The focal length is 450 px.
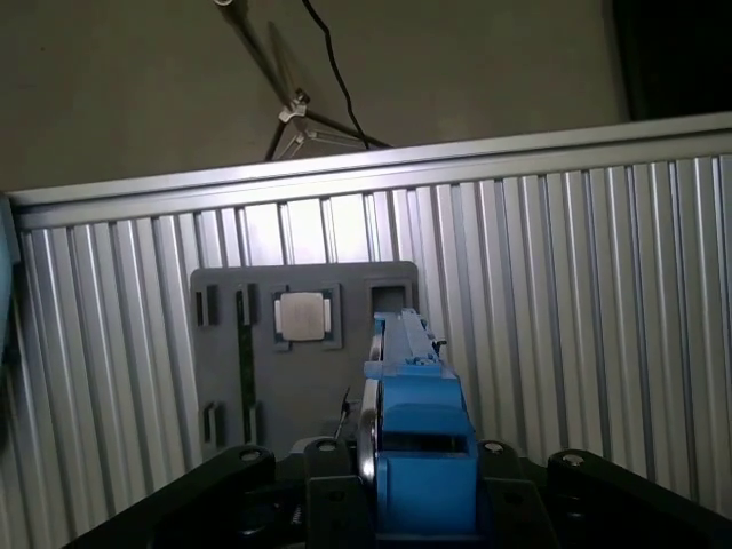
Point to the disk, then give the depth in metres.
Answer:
[419, 435], 0.102 metres

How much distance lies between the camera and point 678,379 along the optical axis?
0.415 m

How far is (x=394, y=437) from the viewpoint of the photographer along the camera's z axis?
0.332 feet

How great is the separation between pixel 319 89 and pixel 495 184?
2.911ft

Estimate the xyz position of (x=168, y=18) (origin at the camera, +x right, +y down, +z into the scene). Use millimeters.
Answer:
(-525, -679, 1166)

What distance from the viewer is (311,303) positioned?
0.391m

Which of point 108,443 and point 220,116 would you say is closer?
point 108,443

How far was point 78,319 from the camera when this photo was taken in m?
0.413

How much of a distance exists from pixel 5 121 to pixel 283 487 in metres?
1.528

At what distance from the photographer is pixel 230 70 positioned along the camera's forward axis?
1166mm

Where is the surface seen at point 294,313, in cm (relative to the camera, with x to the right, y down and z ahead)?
(-6.4, 3.2, 39.2)

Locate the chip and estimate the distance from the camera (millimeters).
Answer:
(303,317), 392 millimeters

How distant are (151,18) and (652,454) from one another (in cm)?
140.9

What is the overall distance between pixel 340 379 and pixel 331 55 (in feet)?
3.318

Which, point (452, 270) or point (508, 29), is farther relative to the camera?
point (508, 29)

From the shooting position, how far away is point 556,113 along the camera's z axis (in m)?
1.169

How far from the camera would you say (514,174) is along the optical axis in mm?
406

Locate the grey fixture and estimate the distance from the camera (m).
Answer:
[229, 342], 0.405 m

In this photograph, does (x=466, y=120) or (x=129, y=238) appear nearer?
(x=129, y=238)

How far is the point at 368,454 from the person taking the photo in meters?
0.101
